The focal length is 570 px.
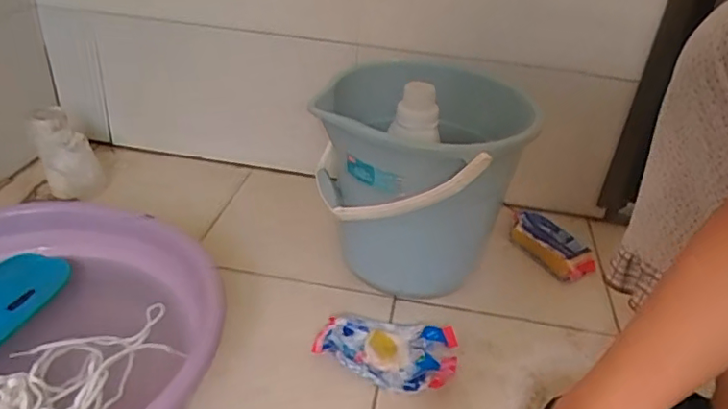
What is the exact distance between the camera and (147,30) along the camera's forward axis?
987mm

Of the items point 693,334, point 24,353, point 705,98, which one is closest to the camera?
point 693,334

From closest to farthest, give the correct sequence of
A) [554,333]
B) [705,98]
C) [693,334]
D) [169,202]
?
[693,334], [705,98], [554,333], [169,202]

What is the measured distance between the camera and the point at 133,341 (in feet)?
1.896

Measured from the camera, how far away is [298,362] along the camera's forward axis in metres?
0.670

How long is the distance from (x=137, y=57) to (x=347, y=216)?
1.979ft

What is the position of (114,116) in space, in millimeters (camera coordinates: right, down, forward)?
(-463, -163, 1059)

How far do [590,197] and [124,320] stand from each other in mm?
734

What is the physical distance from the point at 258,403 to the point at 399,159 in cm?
30.7

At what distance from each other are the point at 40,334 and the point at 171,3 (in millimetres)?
543

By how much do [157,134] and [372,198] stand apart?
0.566 m

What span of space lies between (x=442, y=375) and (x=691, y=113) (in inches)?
14.72

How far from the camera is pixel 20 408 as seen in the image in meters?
0.503

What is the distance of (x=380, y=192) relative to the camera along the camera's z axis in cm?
67.3

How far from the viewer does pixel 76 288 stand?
0.646m

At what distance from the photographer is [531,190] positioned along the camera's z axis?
0.937 metres

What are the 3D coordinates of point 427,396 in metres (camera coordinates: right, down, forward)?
(0.070, 0.211, 0.628)

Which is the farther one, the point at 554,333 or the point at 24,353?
the point at 554,333

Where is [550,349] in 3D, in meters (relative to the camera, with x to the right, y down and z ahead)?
(0.239, 0.186, 0.730)

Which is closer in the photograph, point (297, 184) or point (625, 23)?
point (625, 23)

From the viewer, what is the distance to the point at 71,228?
0.673m

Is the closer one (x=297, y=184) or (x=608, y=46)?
(x=608, y=46)

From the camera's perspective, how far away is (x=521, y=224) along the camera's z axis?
889 mm
